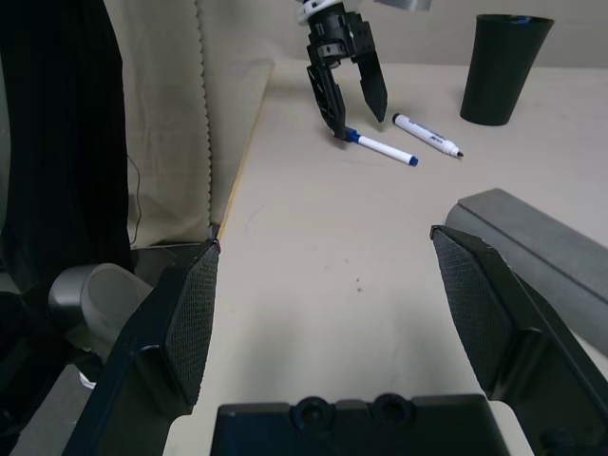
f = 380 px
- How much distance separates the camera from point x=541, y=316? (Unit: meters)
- approximately 0.080m
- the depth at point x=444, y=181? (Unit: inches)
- approximately 13.3in
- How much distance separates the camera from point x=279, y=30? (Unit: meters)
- approximately 0.937m
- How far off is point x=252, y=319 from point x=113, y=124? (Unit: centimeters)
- approximately 45.5cm
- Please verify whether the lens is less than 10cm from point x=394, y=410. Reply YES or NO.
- YES
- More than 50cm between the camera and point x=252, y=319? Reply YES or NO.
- NO
